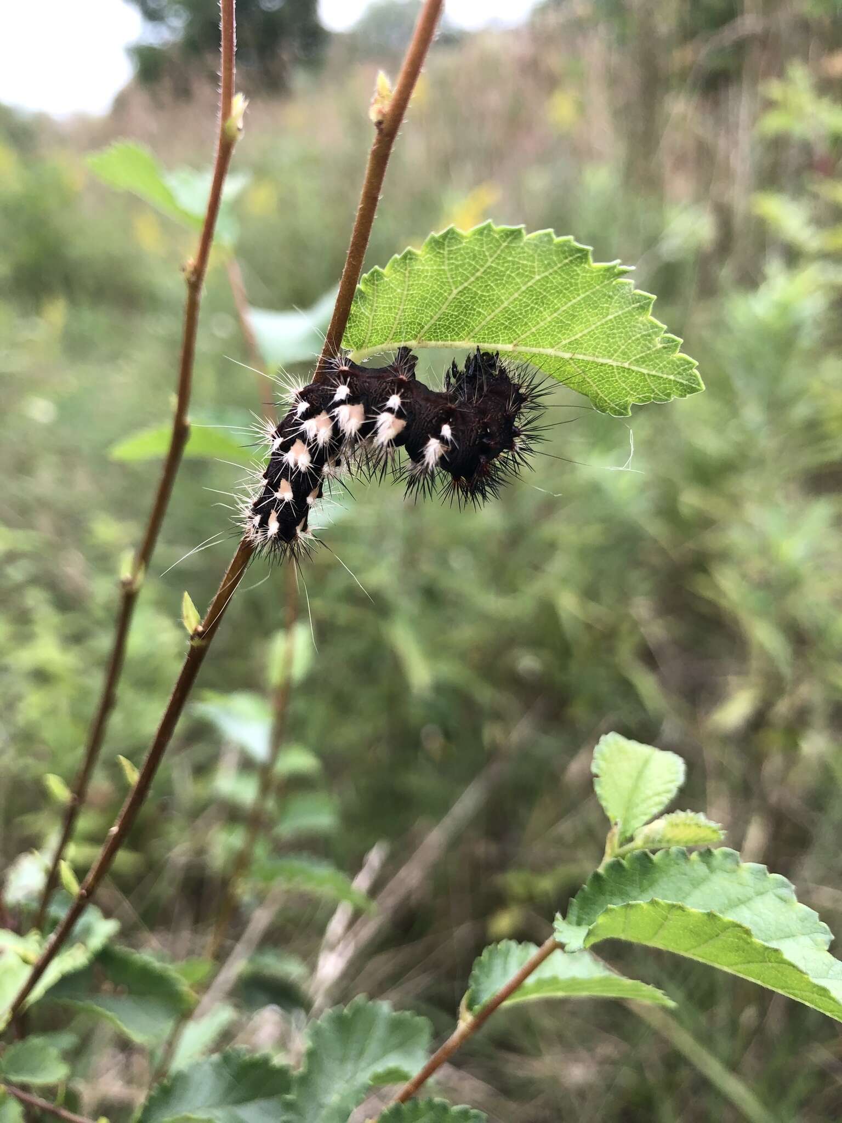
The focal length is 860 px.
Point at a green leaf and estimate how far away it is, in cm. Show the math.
Position in the image: (524, 313)
Edges: (366, 273), (693, 361)
Apparent size = sqrt((693 - 366)**2 + (361 - 273)**2) = 339 px
Real size ~ 3.9 cm
Depth = focal length * real size / apparent size = 860 * 3.9 / 339 = 9.9 cm
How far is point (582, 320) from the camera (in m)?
0.099
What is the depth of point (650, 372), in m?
0.100
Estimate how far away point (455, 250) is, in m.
0.098
